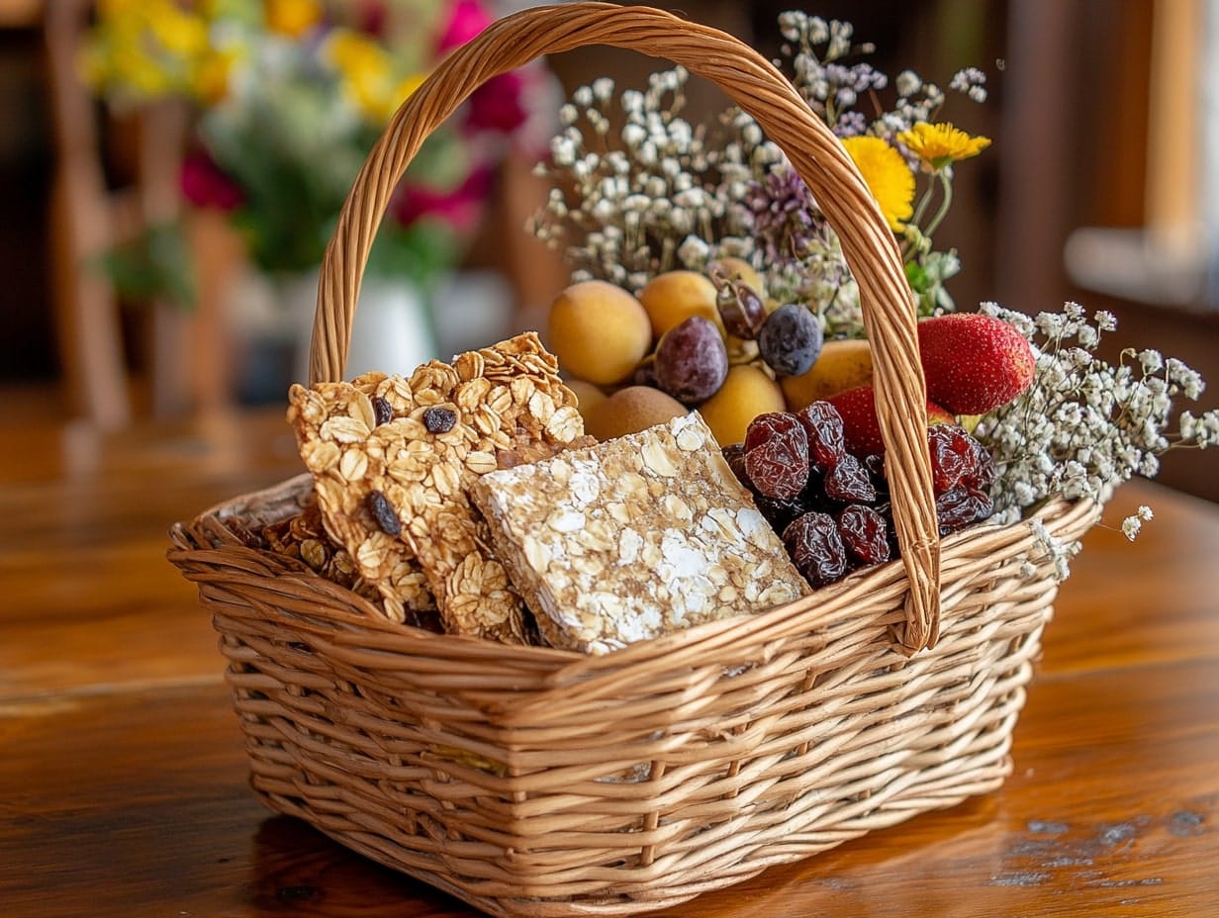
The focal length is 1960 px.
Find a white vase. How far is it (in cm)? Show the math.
Location: (372, 326)
Edges: (293, 316), (435, 335)
Size in pixels = √((435 − 293)² + (335 − 316)²) = 143 px
True size ≈ 10.0 cm
Distance = focal length × true size ÷ size in pixels = 1960 × 10.0 ÷ 143 = 137.1 cm
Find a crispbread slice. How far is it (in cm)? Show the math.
Location: (634, 539)
Edges: (490, 529), (786, 551)
Size in pixels = √((786 − 490)² + (551 − 529)²) = 297 px
True size ≈ 11.0 cm
Distance = focal length × true size ÷ size in pixels = 1960 × 11.0 ÷ 297 = 72.6 cm
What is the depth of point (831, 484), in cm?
75.3
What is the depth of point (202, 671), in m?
0.959
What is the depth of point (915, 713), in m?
0.779
